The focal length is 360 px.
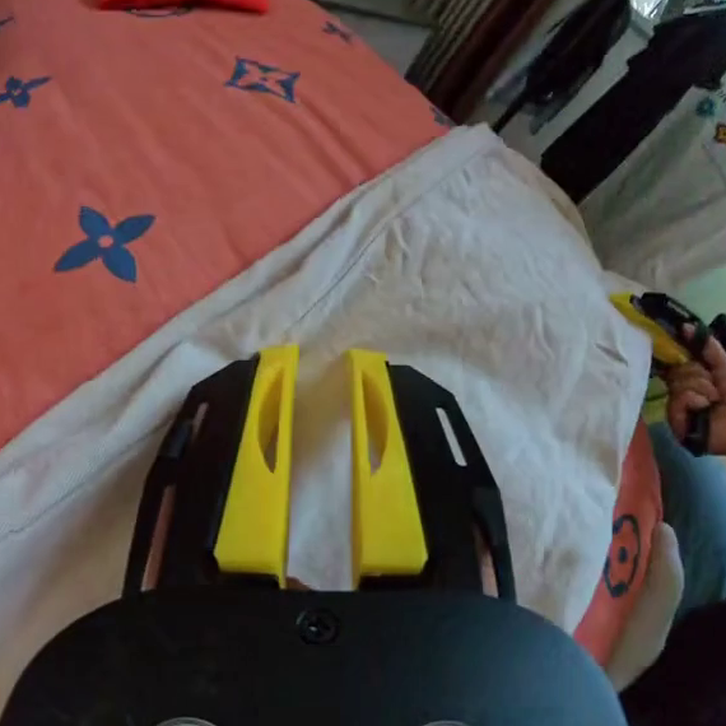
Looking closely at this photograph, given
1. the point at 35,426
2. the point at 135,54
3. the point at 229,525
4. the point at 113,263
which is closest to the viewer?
the point at 229,525

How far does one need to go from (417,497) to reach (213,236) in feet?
0.437

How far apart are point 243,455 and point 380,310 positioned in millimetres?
117

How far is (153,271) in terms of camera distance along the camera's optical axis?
125mm

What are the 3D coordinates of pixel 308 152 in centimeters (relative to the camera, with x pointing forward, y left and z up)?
(18.8, 2.9, 12.4)

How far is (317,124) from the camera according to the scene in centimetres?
20.2

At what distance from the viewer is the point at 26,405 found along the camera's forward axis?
87 mm

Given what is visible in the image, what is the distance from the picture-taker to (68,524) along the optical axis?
8.5 cm

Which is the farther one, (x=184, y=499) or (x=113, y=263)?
(x=113, y=263)

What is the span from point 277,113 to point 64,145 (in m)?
0.129

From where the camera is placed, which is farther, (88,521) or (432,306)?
(432,306)

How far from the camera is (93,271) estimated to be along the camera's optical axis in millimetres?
113

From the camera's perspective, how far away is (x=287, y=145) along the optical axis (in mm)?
182

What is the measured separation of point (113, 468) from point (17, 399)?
0.044 m

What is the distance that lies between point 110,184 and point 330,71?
21.4 cm

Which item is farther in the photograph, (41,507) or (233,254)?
(233,254)

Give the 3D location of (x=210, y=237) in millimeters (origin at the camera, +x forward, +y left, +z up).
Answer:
(142, 66, 56)

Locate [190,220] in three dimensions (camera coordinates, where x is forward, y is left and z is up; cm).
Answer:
(13.9, 7.6, 6.4)

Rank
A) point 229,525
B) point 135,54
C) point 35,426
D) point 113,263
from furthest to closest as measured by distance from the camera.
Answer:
point 135,54 → point 113,263 → point 35,426 → point 229,525

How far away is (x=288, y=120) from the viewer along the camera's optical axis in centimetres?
19.1

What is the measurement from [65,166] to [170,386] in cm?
12.7

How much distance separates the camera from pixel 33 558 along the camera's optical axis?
0.243ft

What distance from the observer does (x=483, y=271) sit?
0.731ft
